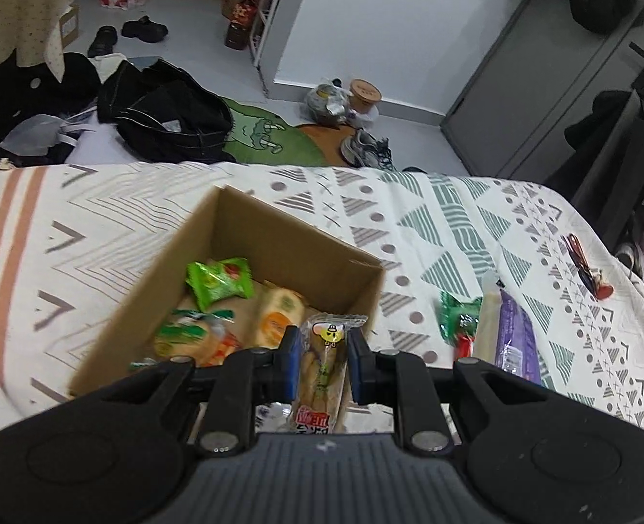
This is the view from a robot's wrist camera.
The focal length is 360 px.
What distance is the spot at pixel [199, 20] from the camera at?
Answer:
Looking through the camera, the spot at pixel [199, 20] is about 150.0 cm away.
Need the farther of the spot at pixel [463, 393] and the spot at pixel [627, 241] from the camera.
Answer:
Of the pair the spot at pixel [463, 393] and the spot at pixel [627, 241], the one farther out is the spot at pixel [627, 241].
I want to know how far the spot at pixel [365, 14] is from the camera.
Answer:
From where the picture was taken, the spot at pixel [365, 14] is about 107.7 cm away.
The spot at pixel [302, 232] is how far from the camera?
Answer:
The spot at pixel [302, 232] has a depth from the camera of 28.1 cm.
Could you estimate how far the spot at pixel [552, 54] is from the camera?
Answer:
The distance from the camera to the spot at pixel [552, 54] comes out to 103.6 cm.
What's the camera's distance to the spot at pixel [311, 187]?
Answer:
In this image, the depth of the spot at pixel [311, 187] is roughly 42.5 cm.
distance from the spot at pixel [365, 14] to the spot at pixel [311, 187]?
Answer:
A string stretched from the spot at pixel [365, 14] to the spot at pixel [311, 187] would measure 104.9 cm.
